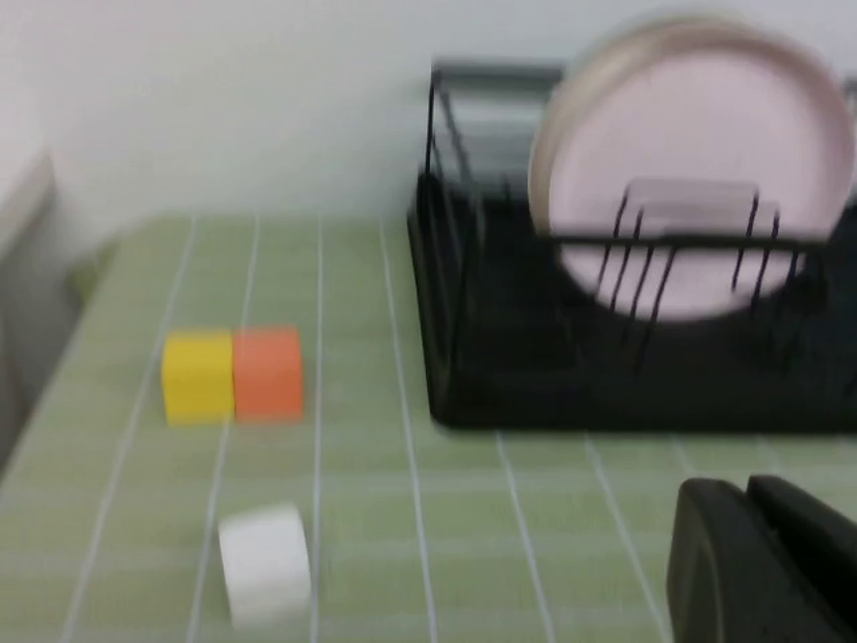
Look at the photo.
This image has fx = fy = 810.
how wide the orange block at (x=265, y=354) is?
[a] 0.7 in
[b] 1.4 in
[b]

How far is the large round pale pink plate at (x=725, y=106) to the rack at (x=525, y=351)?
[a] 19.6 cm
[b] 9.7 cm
[a]

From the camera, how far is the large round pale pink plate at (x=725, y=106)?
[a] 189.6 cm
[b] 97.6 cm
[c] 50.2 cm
[c]

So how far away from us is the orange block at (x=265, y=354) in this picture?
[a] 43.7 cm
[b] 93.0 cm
[a]

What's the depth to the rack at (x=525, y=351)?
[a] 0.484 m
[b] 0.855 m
[a]

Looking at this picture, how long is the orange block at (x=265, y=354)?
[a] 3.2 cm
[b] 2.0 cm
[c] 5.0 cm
[c]

